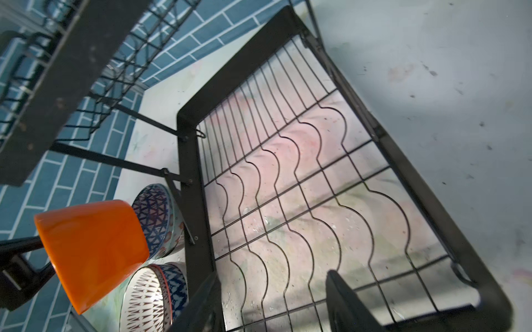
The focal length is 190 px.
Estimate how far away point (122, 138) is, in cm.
68.3
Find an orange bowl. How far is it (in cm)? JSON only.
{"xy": [94, 249], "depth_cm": 18.8}
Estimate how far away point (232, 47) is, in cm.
47.5
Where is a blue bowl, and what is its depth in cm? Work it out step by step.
Location: (153, 213)
Edges: (149, 184), (168, 253)
Span in the image = sqrt((168 - 149)**2 + (253 - 184)**2) = 72 px
Actual span ~ 11.5 cm
Distance = focal length * actual span / span in the image = 190 * 11.5 / 72 = 30.3 cm
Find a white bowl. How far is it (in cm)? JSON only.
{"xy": [144, 299], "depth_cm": 29.3}
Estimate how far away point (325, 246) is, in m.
0.23
